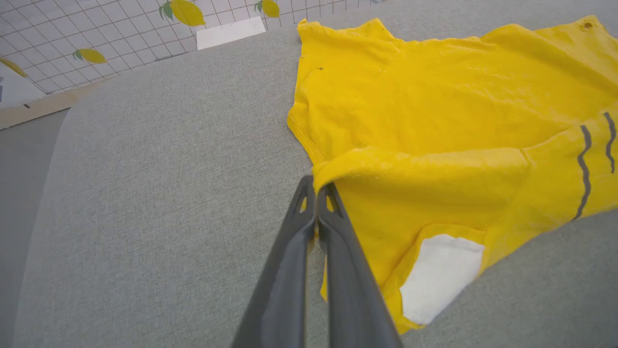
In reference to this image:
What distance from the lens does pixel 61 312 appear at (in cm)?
19.4

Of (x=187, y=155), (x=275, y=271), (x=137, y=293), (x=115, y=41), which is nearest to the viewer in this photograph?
(x=275, y=271)

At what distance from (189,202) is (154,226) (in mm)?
38

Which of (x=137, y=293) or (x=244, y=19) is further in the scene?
(x=244, y=19)

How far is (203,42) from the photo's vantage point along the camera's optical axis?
0.737 m

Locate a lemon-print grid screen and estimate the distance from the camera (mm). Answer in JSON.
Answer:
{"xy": [120, 28], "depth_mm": 682}

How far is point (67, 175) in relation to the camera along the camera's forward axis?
0.878 ft

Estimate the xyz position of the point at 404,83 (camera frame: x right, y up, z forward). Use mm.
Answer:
(109, 92, 263)

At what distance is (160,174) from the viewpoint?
0.797ft

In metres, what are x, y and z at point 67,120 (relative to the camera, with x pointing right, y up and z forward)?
(-0.351, 0.066, 0.327)

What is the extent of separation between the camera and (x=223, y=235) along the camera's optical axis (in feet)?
0.680

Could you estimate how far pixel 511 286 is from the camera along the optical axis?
176 mm

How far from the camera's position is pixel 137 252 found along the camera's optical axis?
209mm

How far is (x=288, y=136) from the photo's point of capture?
0.247 metres

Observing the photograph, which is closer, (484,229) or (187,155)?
(484,229)

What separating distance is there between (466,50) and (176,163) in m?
0.362

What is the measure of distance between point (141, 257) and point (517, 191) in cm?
30.2

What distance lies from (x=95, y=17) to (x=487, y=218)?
0.985 m
